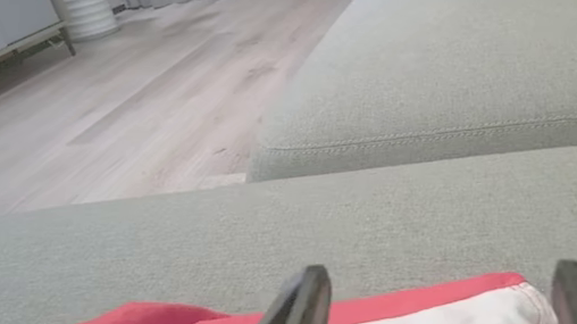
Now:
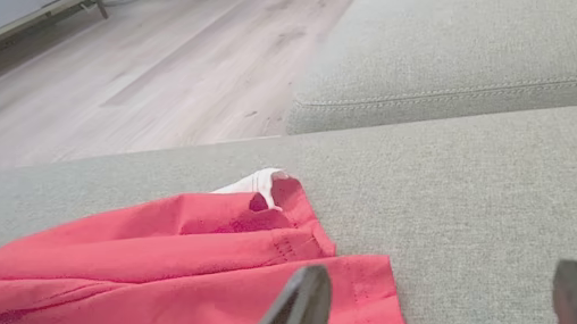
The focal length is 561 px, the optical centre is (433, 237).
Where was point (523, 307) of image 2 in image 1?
out of view
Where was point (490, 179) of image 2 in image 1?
[446, 230]
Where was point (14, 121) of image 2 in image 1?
out of view
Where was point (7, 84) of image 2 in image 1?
out of view
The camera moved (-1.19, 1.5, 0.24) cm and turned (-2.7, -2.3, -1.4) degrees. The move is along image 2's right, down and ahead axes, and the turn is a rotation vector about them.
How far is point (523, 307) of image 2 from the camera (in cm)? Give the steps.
In image 1: out of view, so can't triangulate
Depth ≈ 24.4 cm
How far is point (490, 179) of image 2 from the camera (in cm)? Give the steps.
In image 1: (446, 230)
Lens distortion: small
With the camera's turn undone = (446, 230) rotated by (2.7, 2.3, 1.4) degrees = (469, 204)
Shift in y = 204 - 179 = 25 px
Pixels from centre = 204 - 237 = -33 px
Depth = (focal length · move down - pixels from centre · move ahead) / shift = (561 · 1.5 - (-33) · 0.24) / 25 = (841.5 - (-7.92)) / 25 = 849.42 / 25 = 34.0 cm
